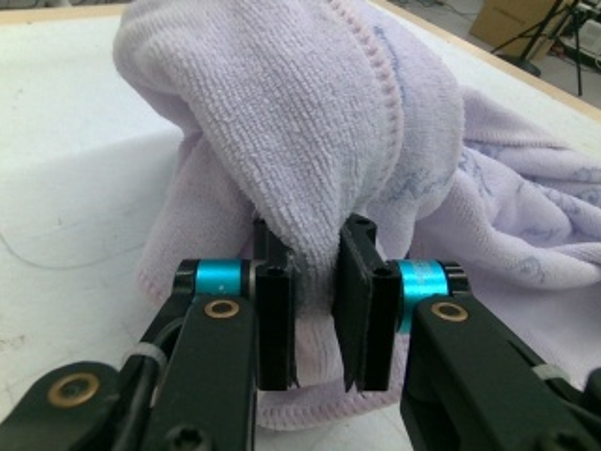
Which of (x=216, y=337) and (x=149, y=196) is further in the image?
(x=149, y=196)

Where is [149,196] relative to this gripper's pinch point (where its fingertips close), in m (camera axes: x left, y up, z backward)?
(0.075, 0.020, -0.078)

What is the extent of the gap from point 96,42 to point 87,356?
0.809 ft

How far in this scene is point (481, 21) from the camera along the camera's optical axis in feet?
8.648

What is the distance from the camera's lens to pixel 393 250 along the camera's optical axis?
0.443ft

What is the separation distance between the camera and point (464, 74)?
0.423 m

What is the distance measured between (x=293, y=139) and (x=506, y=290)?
0.483 feet

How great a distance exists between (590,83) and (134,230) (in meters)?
3.122

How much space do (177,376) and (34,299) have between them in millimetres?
119

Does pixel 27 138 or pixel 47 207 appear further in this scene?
pixel 27 138

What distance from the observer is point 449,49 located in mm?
465

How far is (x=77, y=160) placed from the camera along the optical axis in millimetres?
196

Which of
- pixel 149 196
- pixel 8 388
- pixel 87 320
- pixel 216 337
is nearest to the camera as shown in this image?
pixel 216 337

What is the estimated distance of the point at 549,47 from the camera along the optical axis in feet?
8.728

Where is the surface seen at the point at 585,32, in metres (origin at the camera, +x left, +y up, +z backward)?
(-1.806, 1.229, -2.719)

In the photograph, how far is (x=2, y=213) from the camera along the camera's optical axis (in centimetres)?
16.3

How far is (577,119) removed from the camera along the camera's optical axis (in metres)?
0.400

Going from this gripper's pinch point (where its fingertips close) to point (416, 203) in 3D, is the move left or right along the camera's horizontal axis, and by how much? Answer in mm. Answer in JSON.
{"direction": "right", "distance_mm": 36}

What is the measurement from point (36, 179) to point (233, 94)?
0.145m

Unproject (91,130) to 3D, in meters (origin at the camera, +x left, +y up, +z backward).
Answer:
(0.115, 0.052, -0.214)

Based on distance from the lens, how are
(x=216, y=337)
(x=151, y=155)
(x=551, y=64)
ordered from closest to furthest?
1. (x=216, y=337)
2. (x=151, y=155)
3. (x=551, y=64)

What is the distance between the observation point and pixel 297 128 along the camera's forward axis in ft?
0.289

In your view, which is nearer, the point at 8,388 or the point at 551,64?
the point at 8,388

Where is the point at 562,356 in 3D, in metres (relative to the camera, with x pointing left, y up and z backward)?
(-0.112, -0.056, -0.183)

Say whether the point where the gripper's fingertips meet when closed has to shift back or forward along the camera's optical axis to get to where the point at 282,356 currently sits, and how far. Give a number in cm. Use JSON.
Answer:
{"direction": "back", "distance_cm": 3.3}

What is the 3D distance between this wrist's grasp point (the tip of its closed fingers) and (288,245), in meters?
0.025

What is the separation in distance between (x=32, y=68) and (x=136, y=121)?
84 millimetres
